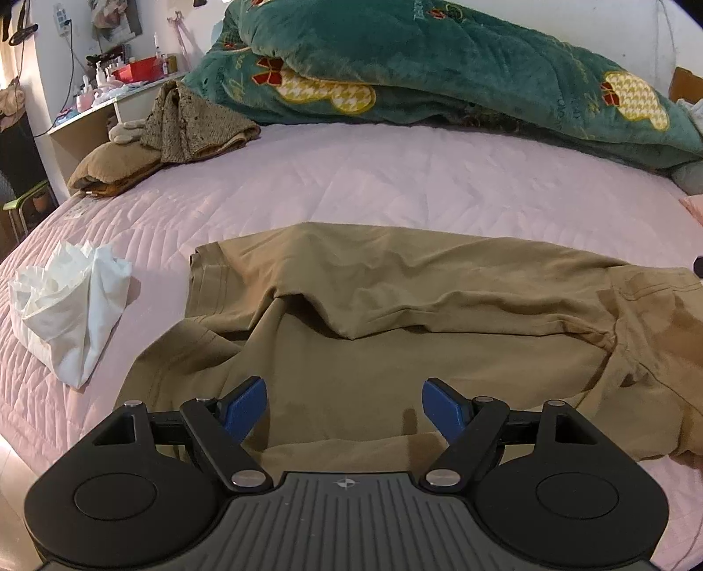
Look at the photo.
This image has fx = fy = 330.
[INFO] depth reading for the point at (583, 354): 19.7 cm.
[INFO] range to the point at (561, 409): 7.9 cm.
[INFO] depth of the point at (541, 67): 50.7 cm.
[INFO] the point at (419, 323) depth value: 22.2 cm.
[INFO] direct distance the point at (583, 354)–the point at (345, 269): 19.6 cm.
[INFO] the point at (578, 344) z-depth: 20.5 cm.
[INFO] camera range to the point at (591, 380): 18.4 cm.
